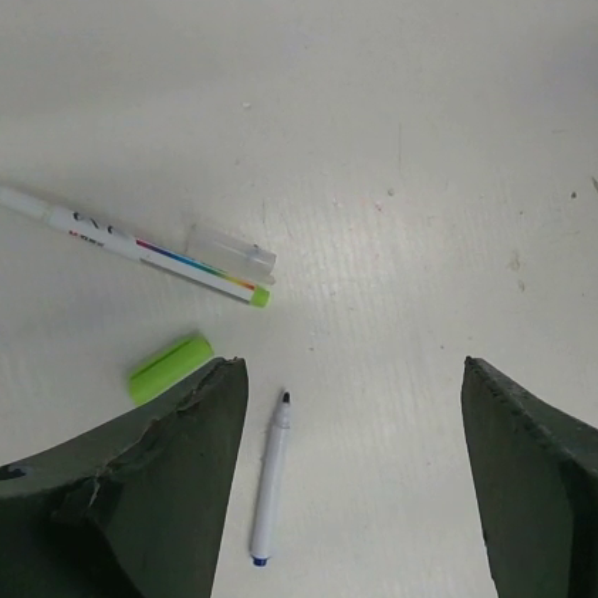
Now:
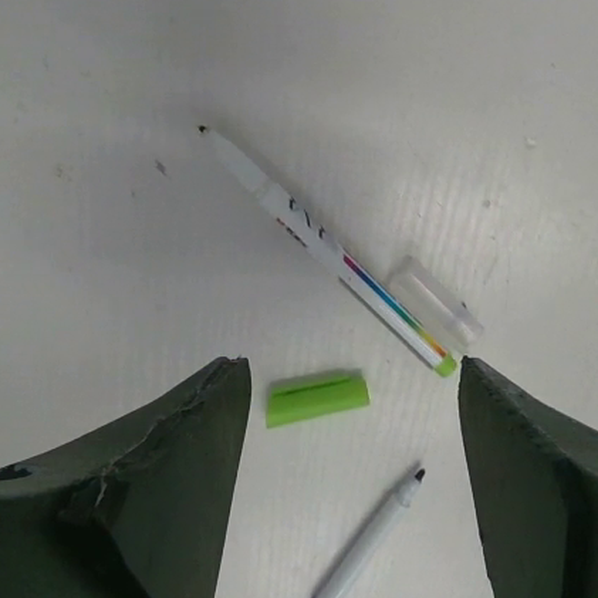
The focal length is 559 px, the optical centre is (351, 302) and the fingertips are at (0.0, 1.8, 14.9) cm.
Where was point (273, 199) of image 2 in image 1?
[59, 218]
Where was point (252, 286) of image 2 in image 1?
[74, 293]
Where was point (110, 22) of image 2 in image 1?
out of view
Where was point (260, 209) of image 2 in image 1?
[52, 229]
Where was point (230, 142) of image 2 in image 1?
[6, 187]
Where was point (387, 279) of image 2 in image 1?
[184, 247]
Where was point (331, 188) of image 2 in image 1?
[105, 192]
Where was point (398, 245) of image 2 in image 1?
[180, 217]
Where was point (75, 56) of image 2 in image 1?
out of view
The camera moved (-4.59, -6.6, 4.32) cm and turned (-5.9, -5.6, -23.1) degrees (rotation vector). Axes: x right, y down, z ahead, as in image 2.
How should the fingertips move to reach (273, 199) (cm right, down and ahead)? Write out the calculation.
In image 1: (59, 218)
Lens distortion: small
With the camera's turn undone = (59, 218) rotated by (5.9, 5.6, 23.1) degrees = (182, 67)
Disparity in y = 67 - 199 = -132 px
Pixels from centre = 67 - 302 = -235 px
Depth = (focal length * move down - pixels from centre * move ahead) / disparity = (559 * (-6.6) - (-235) * 4.32) / (-132) = (-3689.4 - (-1015.2)) / (-132) = -2674.2 / (-132) = 20.3 cm
Right of the camera = (x - centre x) * depth / focal length = (273 - 351) * 20.3 / 559 = -2.8 cm
Down from the camera = (y - centre y) * depth / focal length = (199 - 302) * 20.3 / 559 = -3.7 cm
Offset = (right, down, depth) - fingertips = (-2.8, -3.7, 20.3) - (0.0, 1.8, 14.9) = (-2.8, -5.5, 5.4) cm
Between the fingers? no
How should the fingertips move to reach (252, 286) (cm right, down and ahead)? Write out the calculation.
In image 1: (74, 293)
Lens distortion: small
With the camera's turn undone = (74, 293) rotated by (5.9, 5.6, 23.1) degrees = (170, 143)
Disparity in y = 143 - 286 = -143 px
Pixels from centre = 143 - 302 = -159 px
Depth = (focal length * move down - pixels from centre * move ahead) / disparity = (559 * (-6.6) - (-159) * 4.32) / (-143) = (-3689.4 - (-686.88)) / (-143) = -3002.52 / (-143) = 21.0 cm
Right of the camera = (x - centre x) * depth / focal length = (252 - 351) * 21.0 / 559 = -3.7 cm
Down from the camera = (y - centre y) * depth / focal length = (286 - 302) * 21.0 / 559 = -0.6 cm
Offset = (right, down, depth) - fingertips = (-3.7, -0.6, 21.0) - (0.0, 1.8, 14.9) = (-3.7, -2.4, 6.1) cm
Between the fingers? no
